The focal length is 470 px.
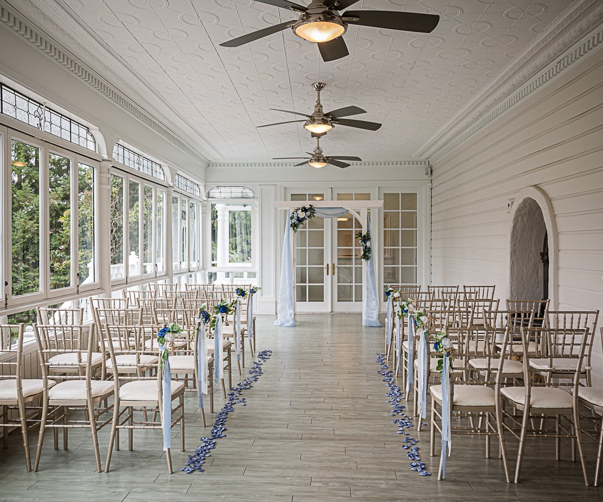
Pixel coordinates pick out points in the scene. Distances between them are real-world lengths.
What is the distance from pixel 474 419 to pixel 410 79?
4.01 m

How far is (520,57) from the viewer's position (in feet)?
16.9

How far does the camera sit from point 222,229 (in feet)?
39.0

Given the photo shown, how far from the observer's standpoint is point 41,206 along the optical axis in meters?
4.87

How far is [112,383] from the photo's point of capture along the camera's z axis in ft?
11.8

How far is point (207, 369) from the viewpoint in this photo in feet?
15.0

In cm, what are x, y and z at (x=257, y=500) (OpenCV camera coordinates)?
(-28, 157, 294)

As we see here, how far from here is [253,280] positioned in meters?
11.8

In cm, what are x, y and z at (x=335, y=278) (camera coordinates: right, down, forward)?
(84, 69, 1154)

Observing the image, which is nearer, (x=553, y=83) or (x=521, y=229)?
(x=553, y=83)

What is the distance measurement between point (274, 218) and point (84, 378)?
8.15 m

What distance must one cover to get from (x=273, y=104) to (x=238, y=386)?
3.98 metres

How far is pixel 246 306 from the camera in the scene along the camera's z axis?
6973 millimetres

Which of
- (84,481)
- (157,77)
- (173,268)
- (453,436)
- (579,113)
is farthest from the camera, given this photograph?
(173,268)

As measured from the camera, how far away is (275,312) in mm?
11453

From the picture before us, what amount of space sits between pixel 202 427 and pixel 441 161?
8065mm

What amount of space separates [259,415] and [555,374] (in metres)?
2.59

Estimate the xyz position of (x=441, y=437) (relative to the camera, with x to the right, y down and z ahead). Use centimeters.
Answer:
(104, 139, 348)

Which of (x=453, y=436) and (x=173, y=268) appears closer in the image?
(x=453, y=436)

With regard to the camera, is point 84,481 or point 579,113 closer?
point 84,481

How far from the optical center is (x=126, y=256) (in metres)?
6.97

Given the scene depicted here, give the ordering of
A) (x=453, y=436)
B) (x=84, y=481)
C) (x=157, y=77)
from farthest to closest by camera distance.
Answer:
(x=157, y=77), (x=453, y=436), (x=84, y=481)

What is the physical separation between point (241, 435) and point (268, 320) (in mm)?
6506
